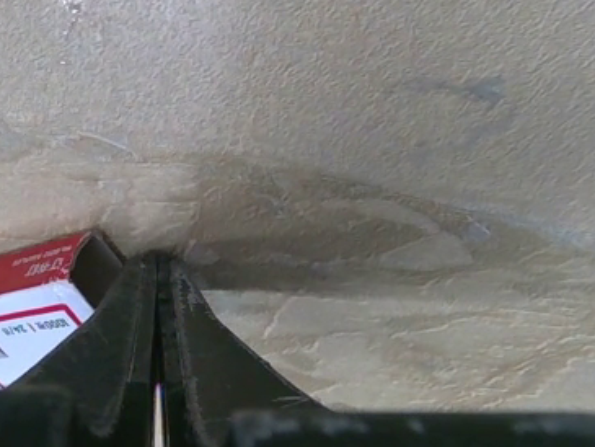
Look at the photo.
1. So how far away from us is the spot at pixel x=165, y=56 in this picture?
4.4 in
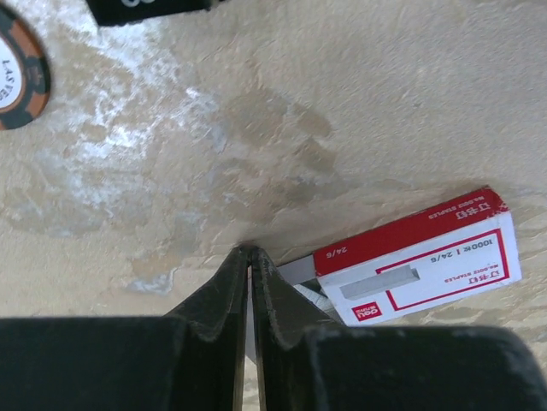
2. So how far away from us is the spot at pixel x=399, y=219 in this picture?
5.6 in
